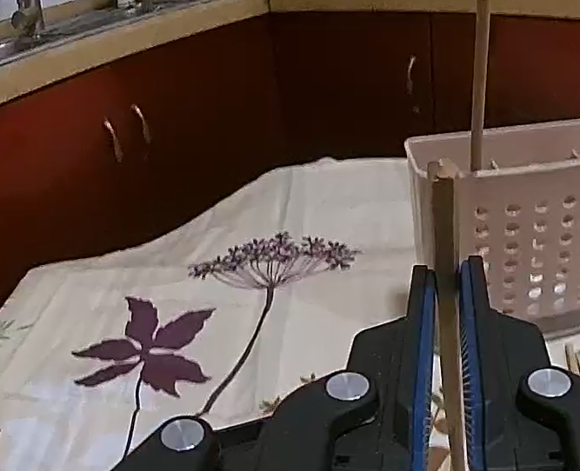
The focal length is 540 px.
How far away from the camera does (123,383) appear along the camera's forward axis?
0.396 m

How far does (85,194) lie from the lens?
0.797 meters

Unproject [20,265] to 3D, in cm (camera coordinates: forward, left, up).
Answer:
(73.1, 41.1, -5.9)

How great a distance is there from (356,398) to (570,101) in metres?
0.780

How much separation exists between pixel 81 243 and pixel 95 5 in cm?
76.5

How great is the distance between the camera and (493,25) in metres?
0.730

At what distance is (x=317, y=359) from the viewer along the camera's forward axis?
0.394 m

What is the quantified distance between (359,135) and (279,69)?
22.3 cm

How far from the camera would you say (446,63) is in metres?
0.817

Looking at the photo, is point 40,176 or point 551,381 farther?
point 40,176

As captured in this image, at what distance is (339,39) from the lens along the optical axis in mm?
940

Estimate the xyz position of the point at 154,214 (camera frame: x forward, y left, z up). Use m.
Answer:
(0.903, 0.236, 0.030)

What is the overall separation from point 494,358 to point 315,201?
1.827ft

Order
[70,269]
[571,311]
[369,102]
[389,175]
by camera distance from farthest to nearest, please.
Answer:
1. [369,102]
2. [389,175]
3. [70,269]
4. [571,311]

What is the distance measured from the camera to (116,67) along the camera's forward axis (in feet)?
2.578

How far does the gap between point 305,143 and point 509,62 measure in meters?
0.494

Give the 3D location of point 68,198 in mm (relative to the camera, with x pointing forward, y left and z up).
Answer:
(773, 346, 43)

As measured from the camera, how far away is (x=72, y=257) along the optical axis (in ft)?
2.611

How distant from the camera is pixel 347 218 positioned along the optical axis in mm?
586

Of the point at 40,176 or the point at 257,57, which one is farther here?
the point at 257,57

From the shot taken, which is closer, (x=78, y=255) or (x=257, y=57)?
(x=78, y=255)

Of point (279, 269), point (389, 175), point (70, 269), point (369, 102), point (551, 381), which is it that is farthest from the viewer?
point (369, 102)

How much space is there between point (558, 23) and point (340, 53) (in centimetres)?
41.9
